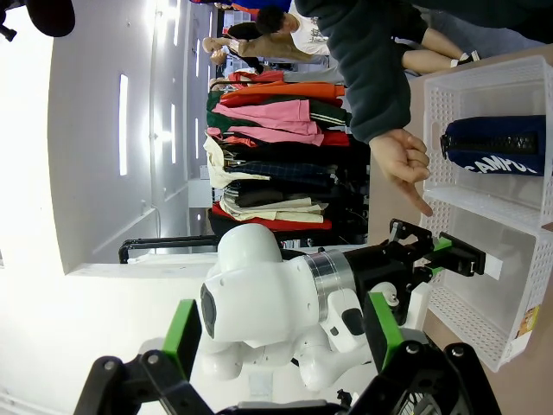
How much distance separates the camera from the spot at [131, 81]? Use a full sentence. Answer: From where the picture was taken, the spot at [131, 81] is about 3.02 m away.
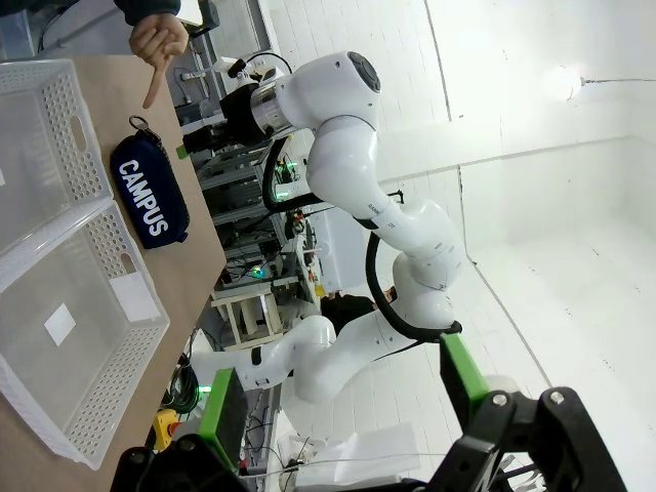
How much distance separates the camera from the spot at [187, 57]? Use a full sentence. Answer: From where the picture was taken, the spot at [187, 57] is about 3.06 m away.
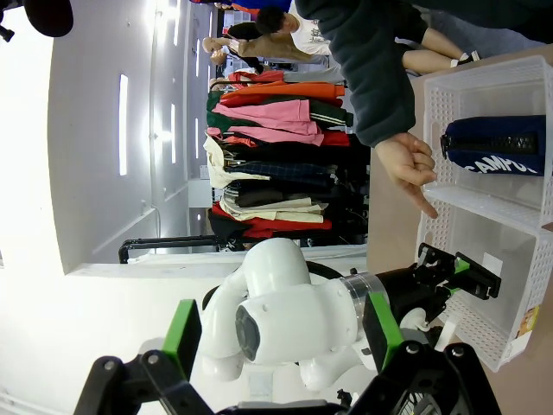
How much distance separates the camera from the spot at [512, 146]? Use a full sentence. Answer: From where the picture was taken, the spot at [512, 146] is about 0.31 m away.
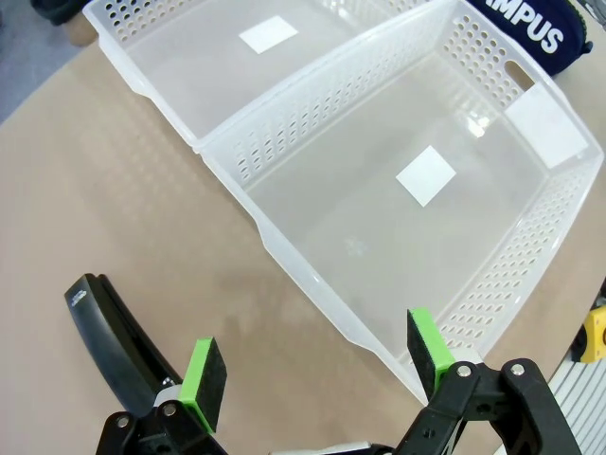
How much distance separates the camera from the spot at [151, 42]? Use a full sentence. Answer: From where the picture was taken, the spot at [151, 42] is about 0.30 m away.
